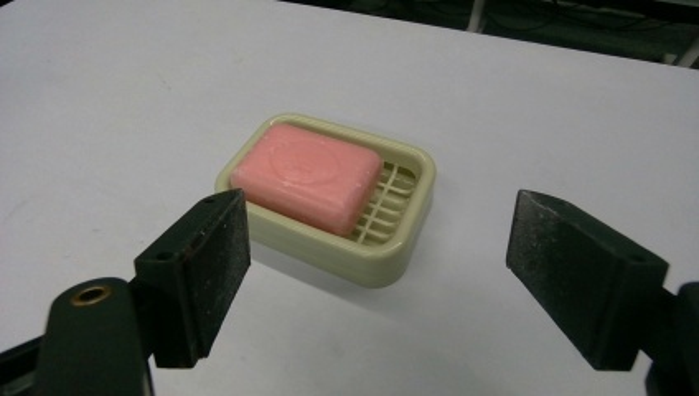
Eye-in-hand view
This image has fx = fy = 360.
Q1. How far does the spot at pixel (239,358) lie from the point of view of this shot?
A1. about 18.5 centimetres

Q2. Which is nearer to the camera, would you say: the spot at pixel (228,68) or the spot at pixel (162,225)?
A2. the spot at pixel (162,225)

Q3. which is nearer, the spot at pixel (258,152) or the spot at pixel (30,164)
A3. the spot at pixel (258,152)

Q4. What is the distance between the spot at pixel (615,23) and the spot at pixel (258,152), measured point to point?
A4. about 202.0 centimetres

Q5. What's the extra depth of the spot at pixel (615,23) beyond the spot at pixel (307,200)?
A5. about 140.7 centimetres

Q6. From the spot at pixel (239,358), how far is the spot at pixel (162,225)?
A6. about 10.9 centimetres

